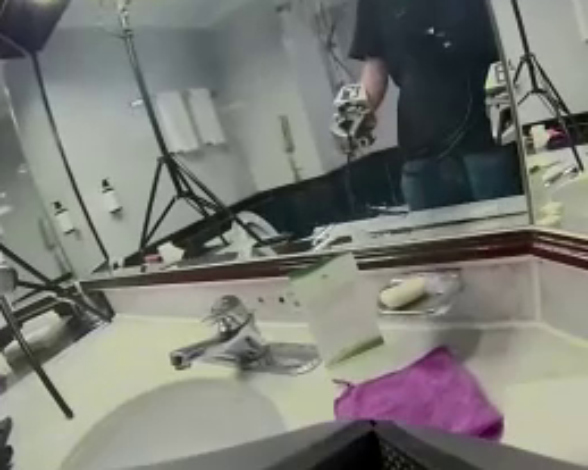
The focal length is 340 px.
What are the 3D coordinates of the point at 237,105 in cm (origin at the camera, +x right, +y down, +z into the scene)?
(-40.8, -88.4, 232.0)

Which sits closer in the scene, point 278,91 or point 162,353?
point 162,353

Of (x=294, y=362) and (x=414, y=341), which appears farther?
(x=294, y=362)

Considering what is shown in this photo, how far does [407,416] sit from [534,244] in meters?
0.24

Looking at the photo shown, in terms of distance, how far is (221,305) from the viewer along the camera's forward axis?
535 millimetres

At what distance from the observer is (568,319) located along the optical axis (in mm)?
303

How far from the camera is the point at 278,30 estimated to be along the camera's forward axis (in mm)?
1980

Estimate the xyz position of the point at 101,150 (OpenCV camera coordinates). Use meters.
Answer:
(-0.988, -0.421, 1.679)

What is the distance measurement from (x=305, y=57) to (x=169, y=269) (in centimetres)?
184.0

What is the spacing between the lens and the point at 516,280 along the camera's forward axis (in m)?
0.35

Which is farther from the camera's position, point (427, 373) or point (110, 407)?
point (110, 407)

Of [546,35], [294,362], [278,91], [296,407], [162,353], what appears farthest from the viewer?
[278,91]

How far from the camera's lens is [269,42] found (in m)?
2.04

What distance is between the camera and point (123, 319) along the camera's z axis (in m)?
1.06

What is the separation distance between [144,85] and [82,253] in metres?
0.95

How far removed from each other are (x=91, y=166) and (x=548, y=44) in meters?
2.54

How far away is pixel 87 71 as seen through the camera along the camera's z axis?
1.63 meters

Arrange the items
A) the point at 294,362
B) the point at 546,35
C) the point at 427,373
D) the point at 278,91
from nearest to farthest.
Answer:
the point at 427,373, the point at 294,362, the point at 546,35, the point at 278,91

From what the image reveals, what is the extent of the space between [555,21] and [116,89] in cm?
245.6

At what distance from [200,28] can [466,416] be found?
2.63 meters

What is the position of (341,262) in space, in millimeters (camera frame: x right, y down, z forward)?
(63, 37, 452)

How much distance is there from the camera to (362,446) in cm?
9.2

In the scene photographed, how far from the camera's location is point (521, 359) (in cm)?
31.8
